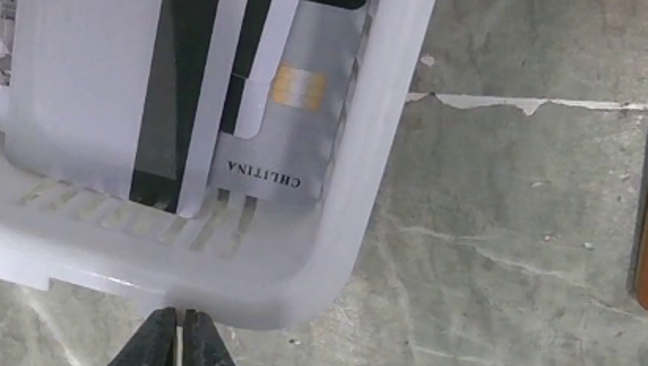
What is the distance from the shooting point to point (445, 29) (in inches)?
6.48

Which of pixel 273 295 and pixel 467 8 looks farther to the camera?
pixel 467 8

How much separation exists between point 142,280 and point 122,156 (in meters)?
0.037

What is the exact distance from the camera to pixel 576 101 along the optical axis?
0.548 ft

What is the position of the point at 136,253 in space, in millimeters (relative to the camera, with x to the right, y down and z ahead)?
(-42, 15, 146)

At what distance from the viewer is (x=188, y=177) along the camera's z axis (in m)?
0.164

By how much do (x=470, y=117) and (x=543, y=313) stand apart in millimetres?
54

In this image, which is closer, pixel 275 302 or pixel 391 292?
pixel 275 302

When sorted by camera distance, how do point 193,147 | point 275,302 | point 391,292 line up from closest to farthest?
1. point 275,302
2. point 193,147
3. point 391,292

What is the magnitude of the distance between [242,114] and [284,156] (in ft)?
0.047

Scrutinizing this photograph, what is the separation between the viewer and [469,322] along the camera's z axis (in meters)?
0.183

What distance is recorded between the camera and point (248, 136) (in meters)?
0.161

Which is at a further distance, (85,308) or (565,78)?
(85,308)

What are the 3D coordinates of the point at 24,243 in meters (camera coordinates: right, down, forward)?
(-0.067, 0.013, 0.143)

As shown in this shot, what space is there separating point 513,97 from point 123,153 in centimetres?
9.3

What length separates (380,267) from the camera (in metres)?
0.181

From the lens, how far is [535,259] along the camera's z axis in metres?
0.177

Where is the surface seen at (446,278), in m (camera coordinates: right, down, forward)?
(0.031, 0.025, 0.180)

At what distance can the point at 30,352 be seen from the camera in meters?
0.197

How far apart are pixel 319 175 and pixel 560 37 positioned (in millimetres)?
61

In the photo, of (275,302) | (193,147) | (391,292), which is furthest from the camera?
(391,292)

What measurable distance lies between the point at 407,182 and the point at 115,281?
7.5 centimetres

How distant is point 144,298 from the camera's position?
144mm
